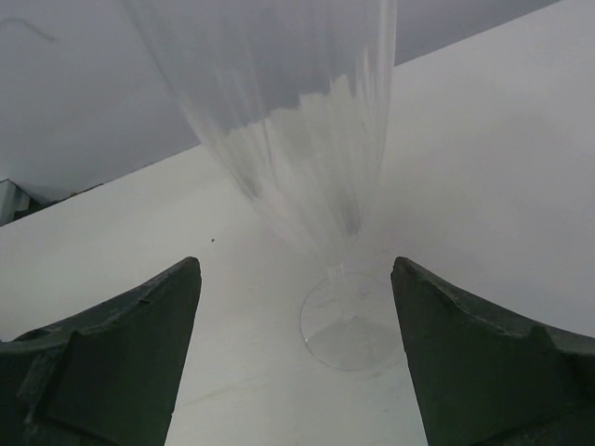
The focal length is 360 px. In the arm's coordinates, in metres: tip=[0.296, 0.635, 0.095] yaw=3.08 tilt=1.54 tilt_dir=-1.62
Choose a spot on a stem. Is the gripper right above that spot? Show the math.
Stem: at (341, 295)
Where the gripper would land: (327, 333)
Offset right in the picture ≈ 0.010 m
Offset up in the picture ≈ 0.025 m
Picture right, in the arm's axes = (cos(yaw), sin(yaw)) = (cos(3.08), sin(3.08)) = (-0.998, 0.062)
Picture up, in the arm's axes = (-sin(yaw), cos(yaw)) = (-0.062, -0.998)
Move = offset right * picture right + offset up * picture up = 0.010 * (-0.998, 0.062) + 0.025 * (-0.062, -0.998) = (-0.012, -0.024) m
Target = tip + move = (0.296, 0.635) + (-0.012, -0.024) = (0.284, 0.611) m
Length of the move = sqrt((-0.012)^2 + (-0.024)^2) = 0.027 m
Lined up (within 0.02 m)? 0.027 >= 0.02, so no
